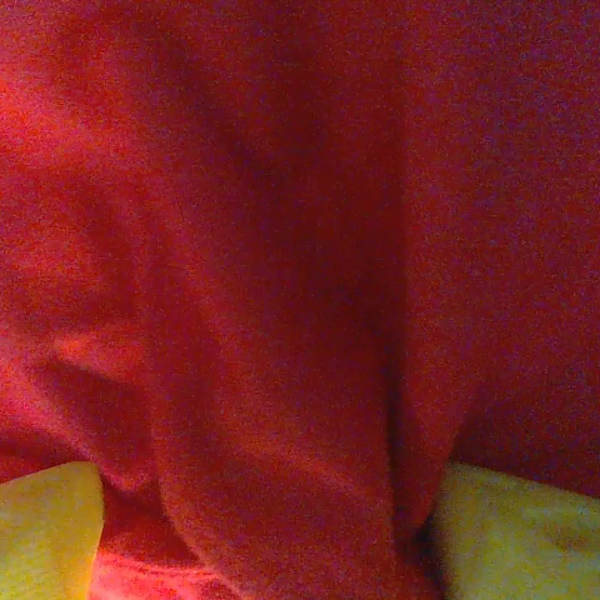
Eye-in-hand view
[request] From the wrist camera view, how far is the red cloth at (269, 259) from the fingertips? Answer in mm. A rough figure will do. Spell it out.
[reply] Forty-four millimetres
